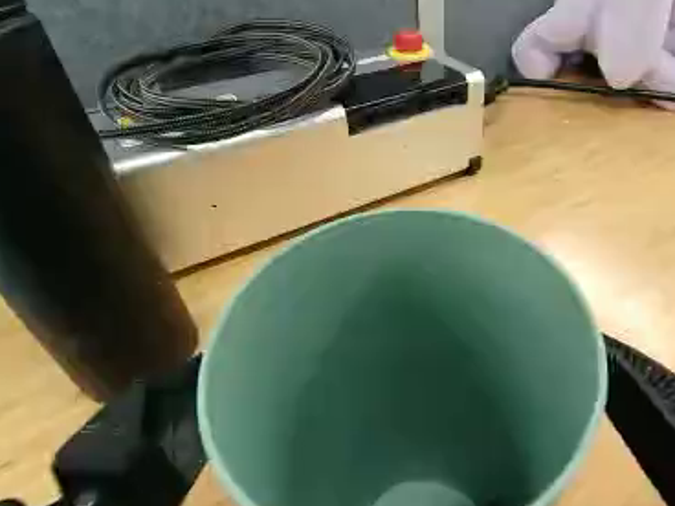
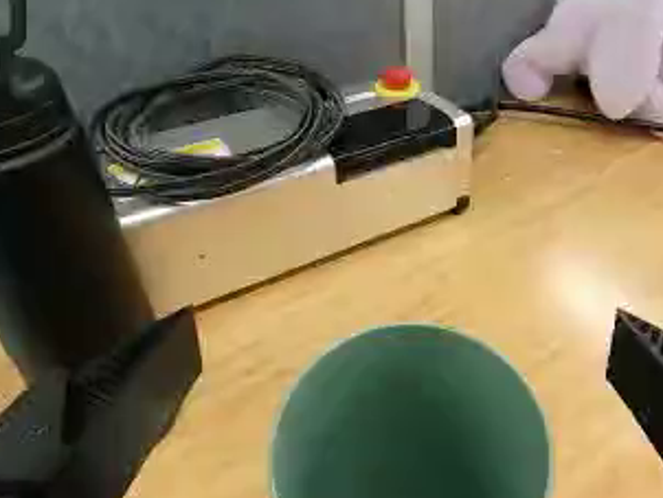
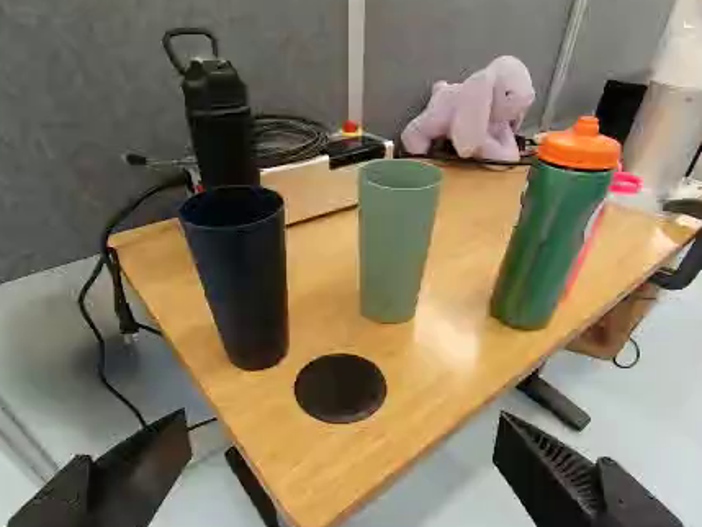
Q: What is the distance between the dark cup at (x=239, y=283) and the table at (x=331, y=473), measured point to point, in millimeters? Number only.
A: 176
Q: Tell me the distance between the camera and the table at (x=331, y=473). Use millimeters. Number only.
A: 294
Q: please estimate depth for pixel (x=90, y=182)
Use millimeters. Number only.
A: 646
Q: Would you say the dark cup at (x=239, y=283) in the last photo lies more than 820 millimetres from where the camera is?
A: No
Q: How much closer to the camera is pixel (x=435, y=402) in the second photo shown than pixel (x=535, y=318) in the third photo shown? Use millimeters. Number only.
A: 223
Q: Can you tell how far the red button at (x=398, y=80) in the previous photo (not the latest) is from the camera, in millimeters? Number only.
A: 501
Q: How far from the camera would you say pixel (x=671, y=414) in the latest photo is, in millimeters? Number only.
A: 1162
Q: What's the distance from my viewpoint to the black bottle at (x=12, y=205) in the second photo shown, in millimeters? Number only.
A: 243
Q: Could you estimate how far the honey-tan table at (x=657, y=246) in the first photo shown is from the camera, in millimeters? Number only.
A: 318
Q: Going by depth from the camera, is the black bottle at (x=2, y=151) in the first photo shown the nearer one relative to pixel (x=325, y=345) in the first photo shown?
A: No
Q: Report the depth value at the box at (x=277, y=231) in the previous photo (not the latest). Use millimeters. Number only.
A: 430
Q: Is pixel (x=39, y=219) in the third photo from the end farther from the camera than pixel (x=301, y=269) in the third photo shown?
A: No
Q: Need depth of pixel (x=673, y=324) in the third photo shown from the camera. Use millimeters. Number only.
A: 1541
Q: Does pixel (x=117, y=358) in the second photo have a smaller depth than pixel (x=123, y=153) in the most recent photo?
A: Yes
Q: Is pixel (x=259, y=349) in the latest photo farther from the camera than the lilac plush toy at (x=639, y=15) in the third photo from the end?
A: No
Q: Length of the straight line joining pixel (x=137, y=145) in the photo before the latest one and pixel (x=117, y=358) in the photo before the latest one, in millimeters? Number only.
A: 311
